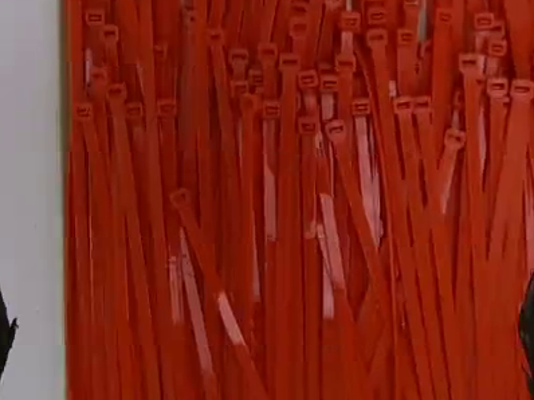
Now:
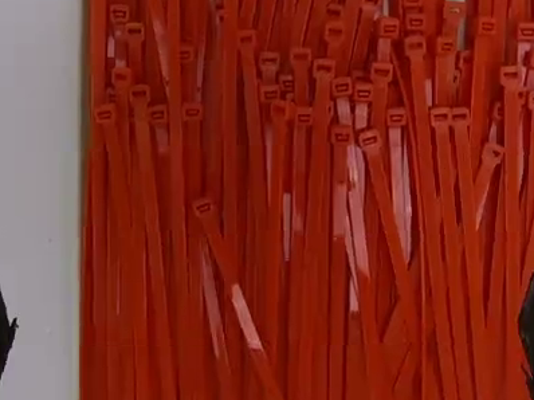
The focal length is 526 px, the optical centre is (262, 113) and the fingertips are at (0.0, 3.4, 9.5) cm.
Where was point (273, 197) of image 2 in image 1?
[246, 185]
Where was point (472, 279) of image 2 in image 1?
[440, 261]
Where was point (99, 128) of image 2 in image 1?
[79, 125]
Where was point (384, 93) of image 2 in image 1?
[349, 84]
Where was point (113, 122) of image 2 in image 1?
[91, 120]
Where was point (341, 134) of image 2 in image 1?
[308, 125]
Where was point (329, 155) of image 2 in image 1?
[297, 144]
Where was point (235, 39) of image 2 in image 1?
[205, 38]
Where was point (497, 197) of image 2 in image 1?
[460, 181]
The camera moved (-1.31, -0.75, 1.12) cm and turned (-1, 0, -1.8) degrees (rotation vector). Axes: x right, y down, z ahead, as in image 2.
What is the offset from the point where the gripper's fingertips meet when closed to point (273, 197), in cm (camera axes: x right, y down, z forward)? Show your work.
Same point in image 1: (246, 185)
Lens distortion: small
Without the rotation = (246, 185) rotated by (1, 0, 1.8) degrees = (244, 175)
Disparity in x = 244 - 273 = -29 px
Pixels from centre = 244 - 262 = -18 px
Depth = (focal length * move right - pixels from centre * move ahead) / disparity = (526 * (-1.31) - (-18) * 1.12) / (-29) = (-689.06 - (-20.16)) / (-29) = -668.9 / (-29) = 23.1 cm
Right of the camera = (x - centre x) * depth / focal length = (273 - 262) * 23.1 / 526 = 0.5 cm
Down from the camera = (y - centre y) * depth / focal length = (197 - 113) * 23.1 / 526 = 3.7 cm
From the fingertips = (right, down, depth) - fingertips = (0.5, 3.7, 23.1) - (0.0, 3.4, 9.5) = (0.5, 0.3, 13.6) cm
Between the fingers? no
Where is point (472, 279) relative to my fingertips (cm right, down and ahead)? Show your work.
Same point in image 1: (440, 261)
Lens distortion: small
Without the rotation = (440, 261) rotated by (1, 0, 1.8) degrees = (435, 257)
Disparity in x = 435 - 472 = -37 px
Pixels from centre = 435 - 262 = 173 px
Depth = (focal length * move right - pixels from centre * move ahead) / disparity = (526 * (-1.31) - 173 * 1.12) / (-37) = (-689.06 - 193.76) / (-37) = -882.82 / (-37) = 23.9 cm
Right of the camera ~ 9.7 cm
Down from the camera ~ 7.6 cm
From the fingertips = (right, down, depth) - fingertips = (9.7, 7.6, 23.9) - (0.0, 3.4, 9.5) = (9.7, 4.2, 14.4) cm
Between the fingers? no
